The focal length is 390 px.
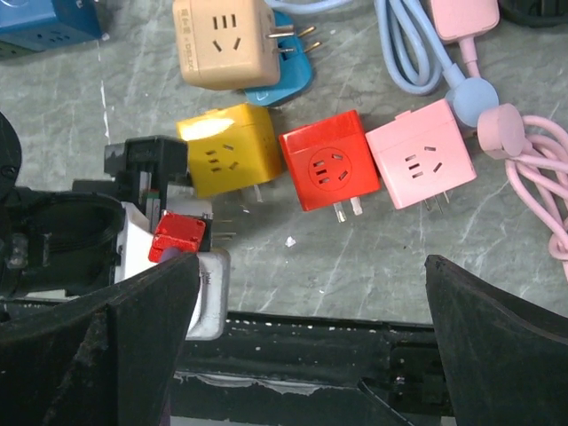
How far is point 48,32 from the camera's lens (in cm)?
32.2

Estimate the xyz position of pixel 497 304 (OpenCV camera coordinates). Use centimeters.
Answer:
(5.0, 2.2, 8.6)

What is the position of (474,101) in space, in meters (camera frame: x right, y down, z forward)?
(0.135, -0.079, 0.258)

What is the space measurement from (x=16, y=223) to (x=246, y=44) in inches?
6.46

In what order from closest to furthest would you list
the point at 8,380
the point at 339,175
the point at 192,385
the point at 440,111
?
the point at 8,380 < the point at 440,111 < the point at 339,175 < the point at 192,385

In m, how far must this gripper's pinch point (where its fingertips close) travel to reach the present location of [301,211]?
0.198

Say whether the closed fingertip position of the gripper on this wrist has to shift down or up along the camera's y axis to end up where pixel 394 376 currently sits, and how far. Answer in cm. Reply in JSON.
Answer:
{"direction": "down", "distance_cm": 13.5}

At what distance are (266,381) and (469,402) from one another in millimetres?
320

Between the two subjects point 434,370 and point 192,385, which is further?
point 192,385

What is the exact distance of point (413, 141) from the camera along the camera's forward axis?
25.4 centimetres

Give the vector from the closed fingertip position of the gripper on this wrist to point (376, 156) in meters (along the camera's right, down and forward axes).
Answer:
(0.054, -0.057, 0.113)

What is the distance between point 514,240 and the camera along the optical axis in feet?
1.002

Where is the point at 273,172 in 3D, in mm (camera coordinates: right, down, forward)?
(-7, -30, 293)

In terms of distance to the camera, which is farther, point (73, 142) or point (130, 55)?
point (73, 142)

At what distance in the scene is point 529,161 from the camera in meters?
0.253

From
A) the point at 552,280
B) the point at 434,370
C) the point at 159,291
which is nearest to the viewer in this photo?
the point at 159,291

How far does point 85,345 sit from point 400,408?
13.75 inches

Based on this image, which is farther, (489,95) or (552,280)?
(552,280)

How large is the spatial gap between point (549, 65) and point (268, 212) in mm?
258

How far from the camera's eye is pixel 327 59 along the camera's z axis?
0.313 metres

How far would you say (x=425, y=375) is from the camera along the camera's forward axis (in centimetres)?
34.2

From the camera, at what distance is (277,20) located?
11.68 inches

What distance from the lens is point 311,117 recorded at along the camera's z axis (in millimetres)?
326

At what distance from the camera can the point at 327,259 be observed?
350mm

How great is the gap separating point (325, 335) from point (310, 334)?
0.048ft

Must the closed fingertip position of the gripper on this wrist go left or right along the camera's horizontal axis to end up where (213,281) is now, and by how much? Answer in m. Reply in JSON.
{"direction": "left", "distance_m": 0.042}

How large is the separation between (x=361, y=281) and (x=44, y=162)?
0.328 meters
